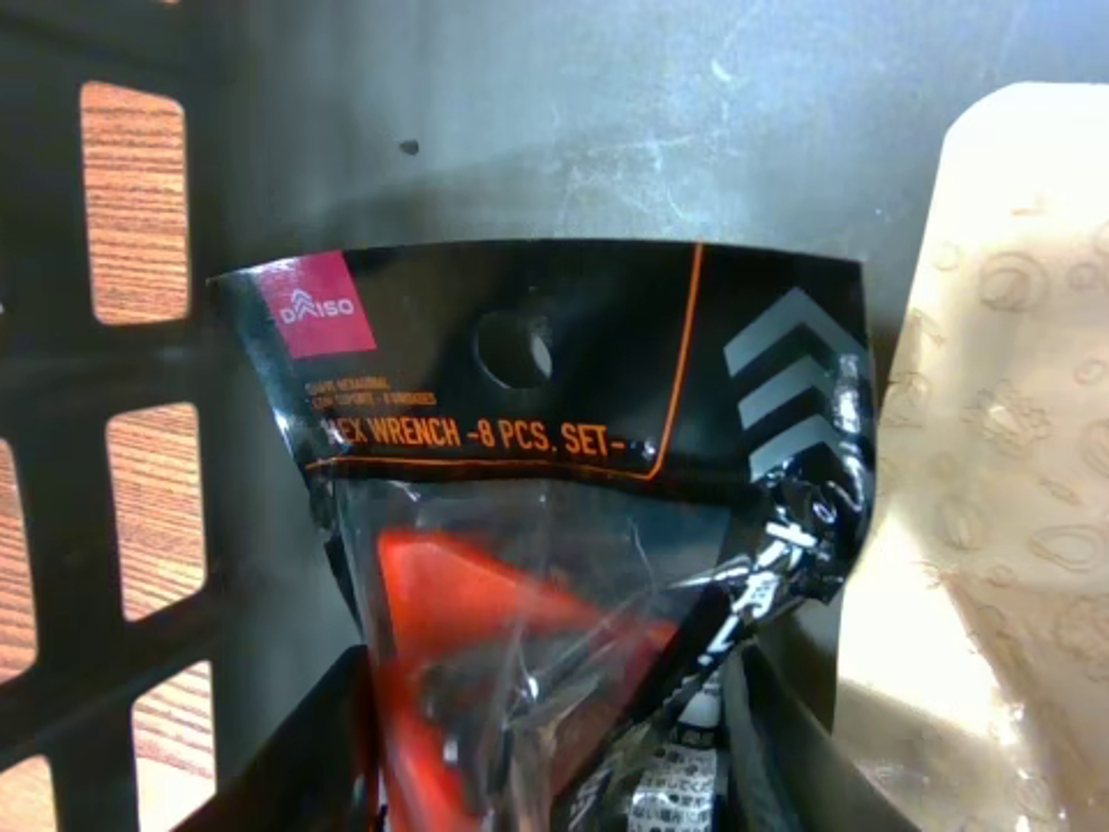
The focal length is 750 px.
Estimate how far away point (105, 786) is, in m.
0.09
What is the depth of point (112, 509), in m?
0.09
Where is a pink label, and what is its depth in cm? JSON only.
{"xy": [308, 287], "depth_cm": 8.3}
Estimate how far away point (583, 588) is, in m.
0.08
